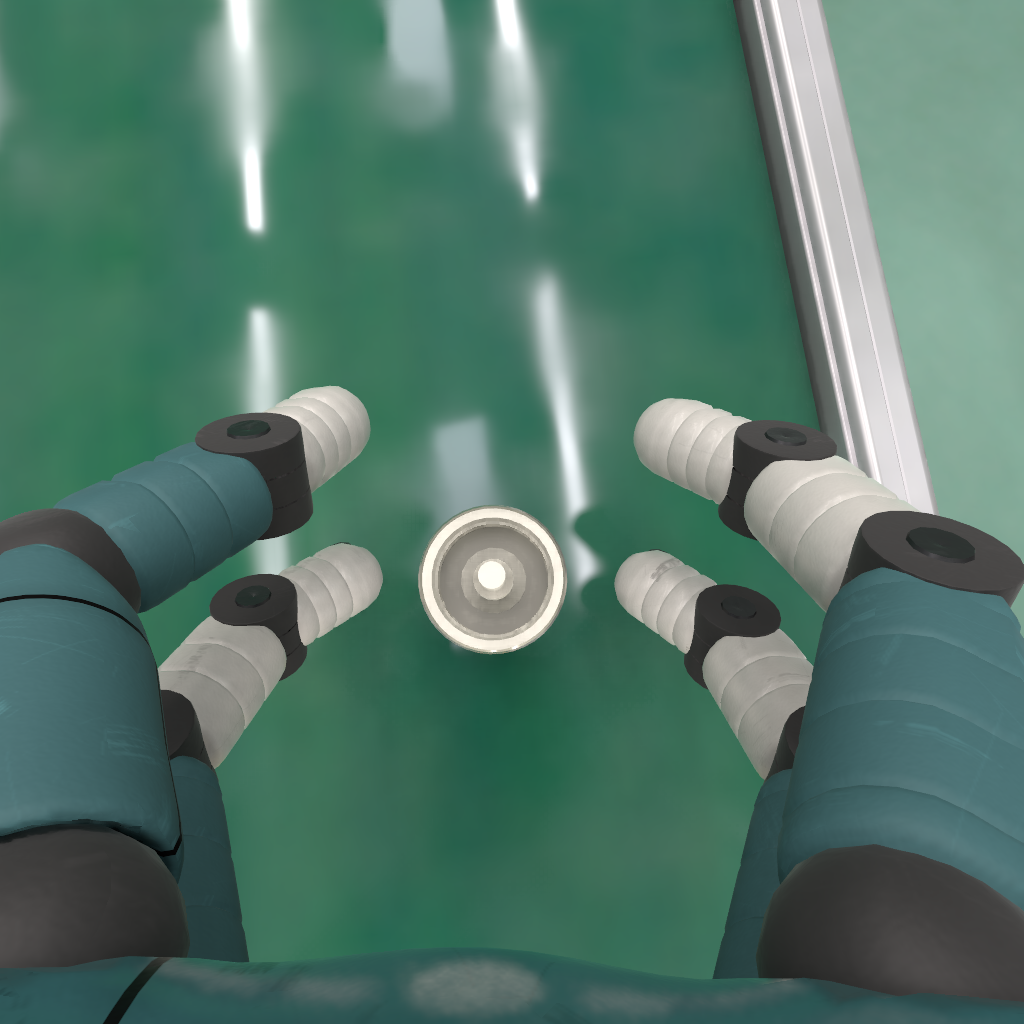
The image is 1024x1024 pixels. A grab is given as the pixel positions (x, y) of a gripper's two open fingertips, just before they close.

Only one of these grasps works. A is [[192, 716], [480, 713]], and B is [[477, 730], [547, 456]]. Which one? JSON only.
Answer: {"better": "B", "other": "slips"}

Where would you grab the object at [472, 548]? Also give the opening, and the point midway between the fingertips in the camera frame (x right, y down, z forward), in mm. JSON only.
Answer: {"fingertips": [[397, 623], [590, 545]], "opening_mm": 54, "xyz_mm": [-4, 19, 164]}

